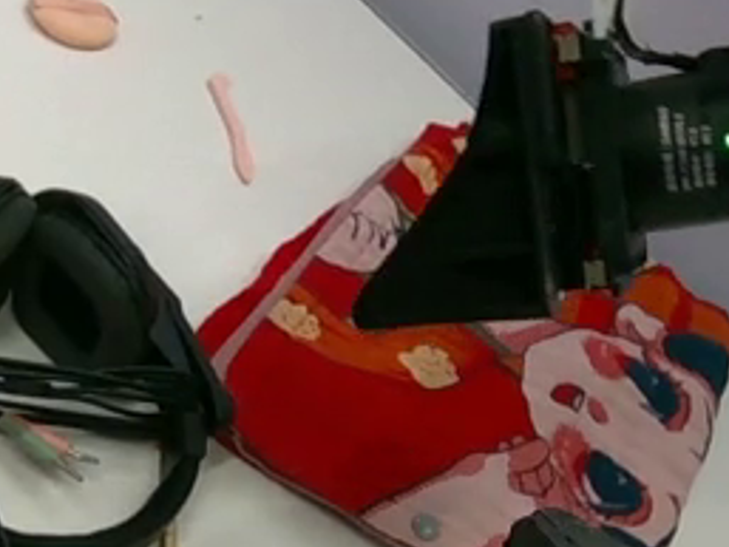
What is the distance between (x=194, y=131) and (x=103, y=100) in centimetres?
6.1

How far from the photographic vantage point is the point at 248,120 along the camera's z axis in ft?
2.477

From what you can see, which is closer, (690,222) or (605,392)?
(690,222)

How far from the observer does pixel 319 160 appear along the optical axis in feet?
2.493

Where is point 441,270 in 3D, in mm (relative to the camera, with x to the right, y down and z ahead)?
(27, 0, 406)

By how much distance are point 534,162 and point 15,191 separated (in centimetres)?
24.7

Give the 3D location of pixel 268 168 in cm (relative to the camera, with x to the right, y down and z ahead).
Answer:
(-6.4, -6.7, 72.8)

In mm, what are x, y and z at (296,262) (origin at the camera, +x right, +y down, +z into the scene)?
(-40, -6, 638)

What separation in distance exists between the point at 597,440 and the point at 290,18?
42.3 centimetres

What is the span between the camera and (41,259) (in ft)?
1.652

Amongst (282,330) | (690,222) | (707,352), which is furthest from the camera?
(707,352)

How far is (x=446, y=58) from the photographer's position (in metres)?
0.995

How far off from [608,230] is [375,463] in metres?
0.200

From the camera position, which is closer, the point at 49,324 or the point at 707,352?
the point at 49,324

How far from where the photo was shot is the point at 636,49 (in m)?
0.427

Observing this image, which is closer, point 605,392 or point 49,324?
point 49,324

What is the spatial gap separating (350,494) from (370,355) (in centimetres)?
9.5

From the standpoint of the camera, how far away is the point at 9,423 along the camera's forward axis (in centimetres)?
47.9

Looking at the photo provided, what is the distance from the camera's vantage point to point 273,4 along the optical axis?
0.888 meters

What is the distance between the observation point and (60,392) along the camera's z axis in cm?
48.5

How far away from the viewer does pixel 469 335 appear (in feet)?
2.165

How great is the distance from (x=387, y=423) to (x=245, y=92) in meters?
0.305

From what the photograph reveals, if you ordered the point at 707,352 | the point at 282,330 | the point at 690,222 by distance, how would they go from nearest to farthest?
the point at 690,222 → the point at 282,330 → the point at 707,352
